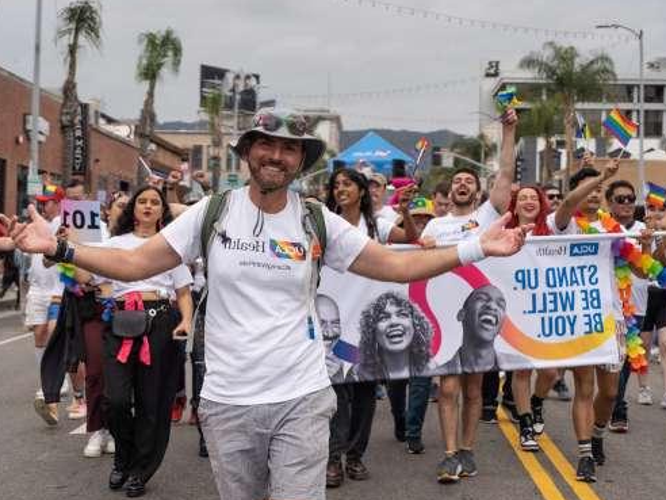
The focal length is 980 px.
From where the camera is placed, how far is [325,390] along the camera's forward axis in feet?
12.4

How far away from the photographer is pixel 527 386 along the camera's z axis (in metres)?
7.45

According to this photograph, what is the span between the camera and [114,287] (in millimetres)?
6561

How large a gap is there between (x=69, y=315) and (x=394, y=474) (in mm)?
2659

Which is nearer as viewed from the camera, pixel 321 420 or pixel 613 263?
pixel 321 420

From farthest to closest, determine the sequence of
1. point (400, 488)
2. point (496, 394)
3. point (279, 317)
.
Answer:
point (496, 394), point (400, 488), point (279, 317)

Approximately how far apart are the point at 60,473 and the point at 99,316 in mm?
1110

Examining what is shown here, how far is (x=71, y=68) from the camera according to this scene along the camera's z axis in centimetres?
3053

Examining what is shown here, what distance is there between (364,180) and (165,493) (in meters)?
2.45

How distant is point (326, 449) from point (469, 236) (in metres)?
3.42

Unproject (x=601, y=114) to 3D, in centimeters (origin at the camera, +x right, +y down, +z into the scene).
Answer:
(2036, -1026, 7400)

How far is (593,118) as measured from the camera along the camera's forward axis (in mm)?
74198

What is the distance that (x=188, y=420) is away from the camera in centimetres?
875

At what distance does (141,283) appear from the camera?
21.2 ft

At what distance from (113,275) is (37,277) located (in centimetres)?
579

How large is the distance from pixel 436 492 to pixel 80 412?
406 cm

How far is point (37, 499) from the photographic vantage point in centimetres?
616

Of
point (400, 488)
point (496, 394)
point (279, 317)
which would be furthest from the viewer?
point (496, 394)

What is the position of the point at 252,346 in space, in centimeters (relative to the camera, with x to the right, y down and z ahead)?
(-30, 36, 367)

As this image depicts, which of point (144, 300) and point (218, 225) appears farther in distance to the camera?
point (144, 300)

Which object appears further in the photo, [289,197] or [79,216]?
[79,216]

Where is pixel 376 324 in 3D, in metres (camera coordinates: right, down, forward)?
(0.32, 0.53, 7.03)

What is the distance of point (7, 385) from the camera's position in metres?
10.8
